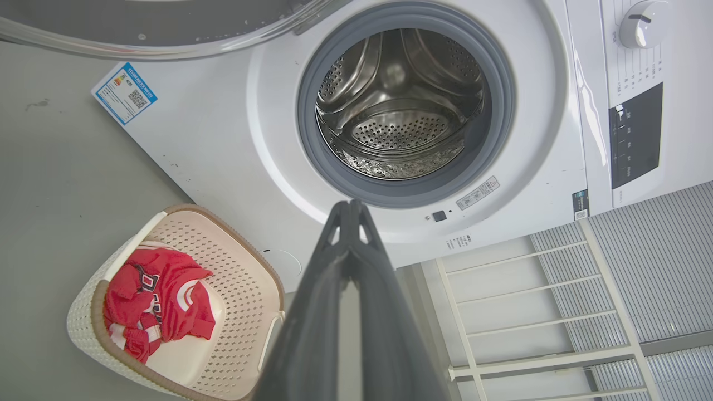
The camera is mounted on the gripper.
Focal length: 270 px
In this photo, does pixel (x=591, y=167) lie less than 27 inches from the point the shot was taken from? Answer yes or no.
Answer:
yes
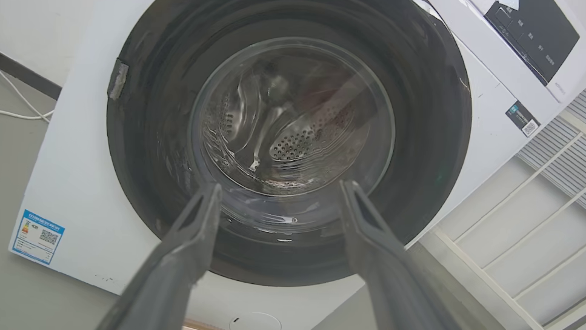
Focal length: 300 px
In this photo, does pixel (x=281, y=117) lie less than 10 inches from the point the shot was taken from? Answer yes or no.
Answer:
no
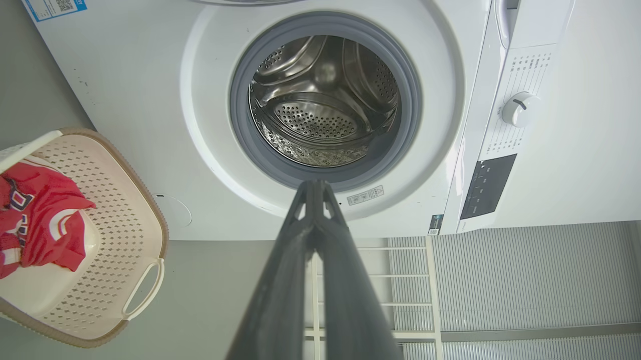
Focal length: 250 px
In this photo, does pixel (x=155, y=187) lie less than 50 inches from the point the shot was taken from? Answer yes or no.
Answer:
yes
